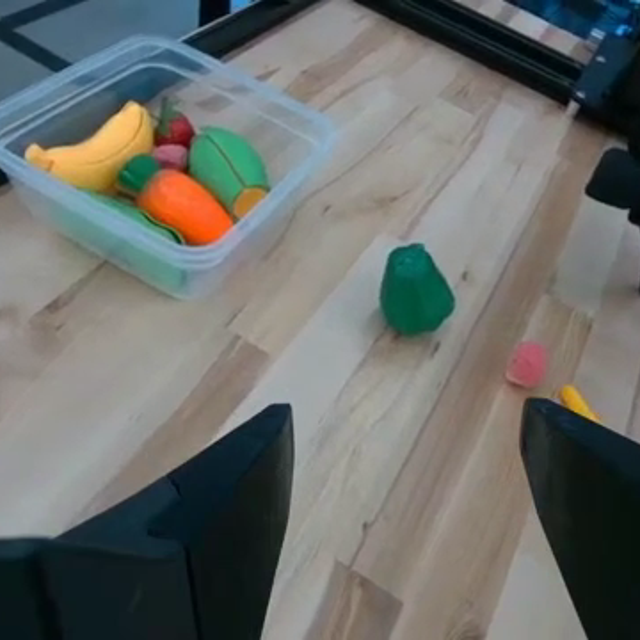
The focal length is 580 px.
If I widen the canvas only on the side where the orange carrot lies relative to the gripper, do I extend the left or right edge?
Left
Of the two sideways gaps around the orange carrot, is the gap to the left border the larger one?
No
